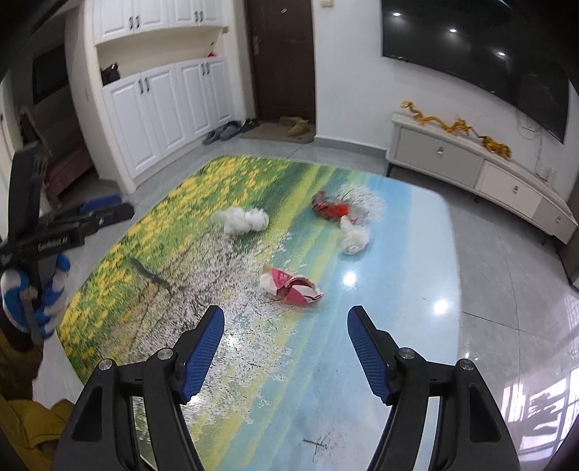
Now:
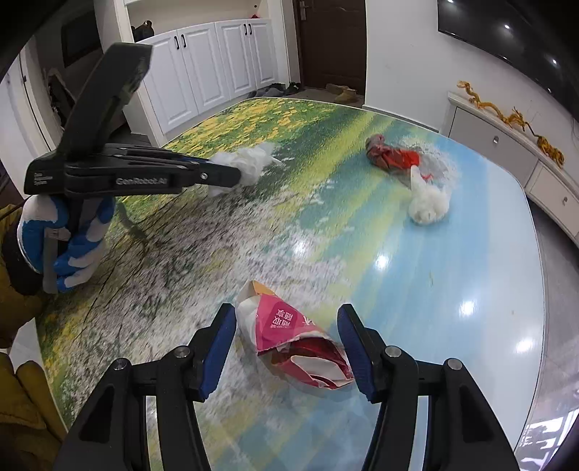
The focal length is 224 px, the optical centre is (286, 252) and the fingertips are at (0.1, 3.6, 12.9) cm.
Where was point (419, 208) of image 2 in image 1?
[346, 245]
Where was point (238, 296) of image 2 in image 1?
[245, 313]
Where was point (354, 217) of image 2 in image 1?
[306, 257]
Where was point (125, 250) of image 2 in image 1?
[153, 294]
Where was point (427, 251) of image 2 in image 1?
[355, 272]
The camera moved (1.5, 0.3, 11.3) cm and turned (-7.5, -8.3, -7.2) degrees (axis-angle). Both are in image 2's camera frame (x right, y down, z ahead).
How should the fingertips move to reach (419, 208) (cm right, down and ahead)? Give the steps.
Same point in image 1: (346, 245)
Lens distortion: too large to triangulate
Depth by eye: about 15.7 cm
Right of the camera: about 10.9 cm
Down from the camera: about -3.6 cm
From the fingertips = (right, down, depth) - fingertips = (10.9, -3.6, 15.7) - (0.1, 3.6, 12.9) = (10.8, -7.2, 2.8) cm
Between the fingers? no
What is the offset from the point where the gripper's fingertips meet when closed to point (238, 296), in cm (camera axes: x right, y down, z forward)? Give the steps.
Same point in image 1: (245, 313)
Lens distortion: small
With the camera's turn undone = (245, 313) rotated by (7.5, 8.3, 7.2) degrees = (273, 278)
Parallax in x = 273 - 238 = 35 px
Pixels from centre = 273 - 286 = -13 px
Depth = (focal length * move right - pixels from centre * move ahead) / parallax = (224 * 1.5 - (-13) * 11.3) / 35 = (336 - (-146.9)) / 35 = 482.9 / 35 = 13.8 cm
Right of the camera = (x - centre x) * depth / focal length = (238 - 286) * 13.8 / 224 = -3.0 cm
Down from the camera = (y - centre y) * depth / focal length = (296 - 252) * 13.8 / 224 = 2.7 cm
From the fingertips = (right, down, depth) - fingertips = (-3.0, 2.7, 13.8) - (0.1, 3.6, 12.9) = (-3.1, -0.9, 0.9) cm
Between the fingers? maybe
